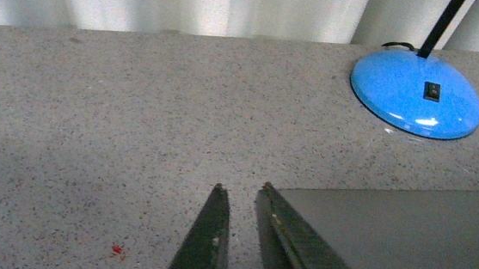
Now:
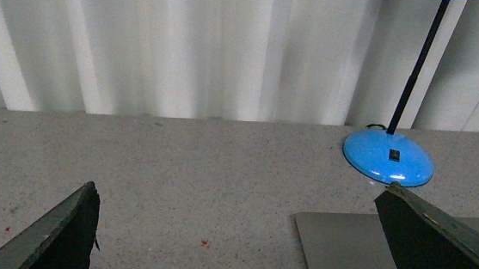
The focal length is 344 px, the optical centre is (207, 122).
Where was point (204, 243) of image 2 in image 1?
[116, 251]
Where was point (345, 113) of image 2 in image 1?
[354, 25]
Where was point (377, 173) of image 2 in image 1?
[400, 116]
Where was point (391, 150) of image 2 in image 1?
[428, 84]
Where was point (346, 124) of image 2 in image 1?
[354, 41]
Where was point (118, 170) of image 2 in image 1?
out of view
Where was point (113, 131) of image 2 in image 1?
[1, 52]
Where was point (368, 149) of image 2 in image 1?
[389, 80]
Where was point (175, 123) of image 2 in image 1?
[101, 38]
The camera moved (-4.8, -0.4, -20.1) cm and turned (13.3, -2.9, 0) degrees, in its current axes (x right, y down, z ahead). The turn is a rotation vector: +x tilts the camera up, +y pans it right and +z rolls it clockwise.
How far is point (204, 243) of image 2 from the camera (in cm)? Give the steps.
Same point in image 1: (116, 251)
Lens distortion: small
Corrected for the turn = (116, 251) rotated by (-13.3, 2.9, 0) degrees = (124, 350)
Disparity in y = 350 − 243 = 107 px
Pixels from centre = 350 − 122 = 228 px
Depth = (focal length × move down − pixels from centre × move ahead) / disparity = (344 × (-0.4) − 228 × (-20.1)) / 107 = (-137.6 − (-4582.8)) / 107 = 4445.2 / 107 = 41.5 cm
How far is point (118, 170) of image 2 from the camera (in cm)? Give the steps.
Same point in image 1: out of view, so can't triangulate
Depth ≈ 52.1 cm
